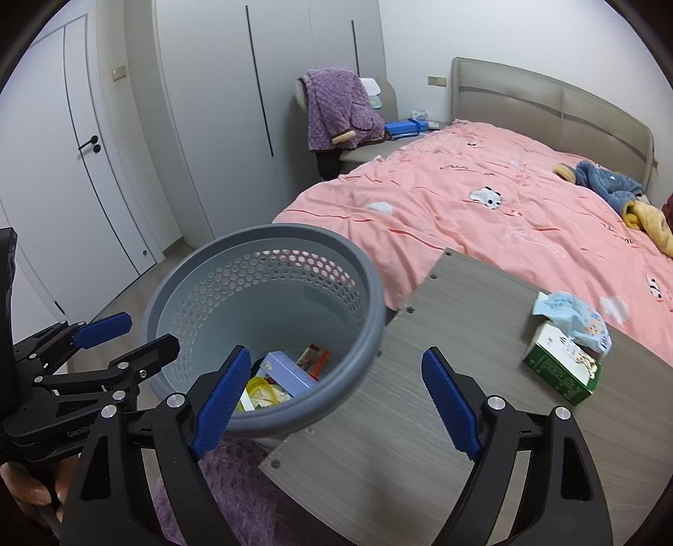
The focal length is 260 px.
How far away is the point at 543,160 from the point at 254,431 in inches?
59.90

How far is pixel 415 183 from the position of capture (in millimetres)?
652

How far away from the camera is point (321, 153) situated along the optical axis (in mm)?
1227

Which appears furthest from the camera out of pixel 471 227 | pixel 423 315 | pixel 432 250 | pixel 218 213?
pixel 218 213

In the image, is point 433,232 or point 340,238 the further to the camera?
point 433,232

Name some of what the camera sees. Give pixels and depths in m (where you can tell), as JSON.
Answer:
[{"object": "crumpled light blue wrapper", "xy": [568, 313]}, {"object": "table", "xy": [420, 420], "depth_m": 0.166}, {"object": "pink bed", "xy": [483, 219], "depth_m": 0.492}]

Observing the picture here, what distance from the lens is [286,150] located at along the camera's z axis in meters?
1.399

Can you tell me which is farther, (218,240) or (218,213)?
(218,213)

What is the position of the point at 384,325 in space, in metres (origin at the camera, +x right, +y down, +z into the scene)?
(0.040, 0.038, 0.219)

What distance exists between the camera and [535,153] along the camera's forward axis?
100.0 cm

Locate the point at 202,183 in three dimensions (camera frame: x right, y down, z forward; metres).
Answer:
(-0.657, -0.479, 1.069)

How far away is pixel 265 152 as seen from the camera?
1.287 meters

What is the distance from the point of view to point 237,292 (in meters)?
0.371

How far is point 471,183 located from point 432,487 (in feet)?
2.375

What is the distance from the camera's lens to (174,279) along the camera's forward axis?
277 mm

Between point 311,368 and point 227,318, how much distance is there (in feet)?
0.563

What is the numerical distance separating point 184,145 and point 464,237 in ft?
3.836

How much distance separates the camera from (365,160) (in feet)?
3.774
